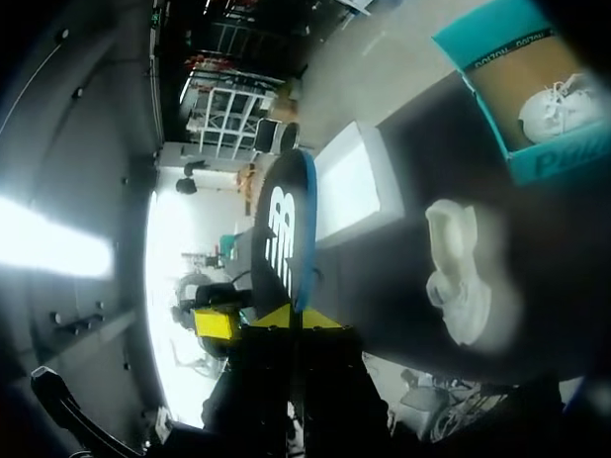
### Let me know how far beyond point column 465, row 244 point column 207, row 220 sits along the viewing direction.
408 centimetres

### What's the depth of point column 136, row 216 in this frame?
364 centimetres

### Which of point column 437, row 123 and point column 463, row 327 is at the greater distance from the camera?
Point column 437, row 123

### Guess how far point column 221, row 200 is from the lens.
458 centimetres

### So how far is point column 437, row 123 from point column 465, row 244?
30 centimetres

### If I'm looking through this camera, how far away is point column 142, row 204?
375 centimetres

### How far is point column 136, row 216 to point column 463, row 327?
536 centimetres

